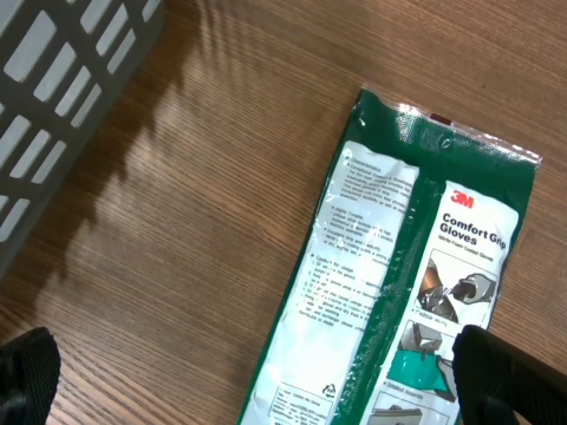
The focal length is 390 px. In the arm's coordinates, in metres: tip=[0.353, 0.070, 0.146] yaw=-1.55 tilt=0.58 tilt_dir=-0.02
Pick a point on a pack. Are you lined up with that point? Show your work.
Pack: pixel (411, 272)
Going straight down, the gripper lands at: (249, 294)
Offset right in the image ≈ 0.100 m
Offset up in the image ≈ 0.016 m
Image right, in the arm's axes = (cos(yaw), sin(yaw)) = (cos(-1.55), sin(-1.55)) = (0.021, -1.000)
Image up, in the arm's axes = (-sin(yaw), cos(yaw)) = (1.000, 0.021)
Move = offset right × image right + offset up × image up = 0.100 × (0.021, -1.000) + 0.016 × (1.000, 0.021) = (0.018, -0.100) m
Target = tip + move = (0.353, 0.070) + (0.018, -0.100) = (0.371, -0.030) m
Length of the move = √(0.018² + (-0.100)²) = 0.102 m
Lined up (within 0.02 m)? 0.102 ≥ 0.02, so no
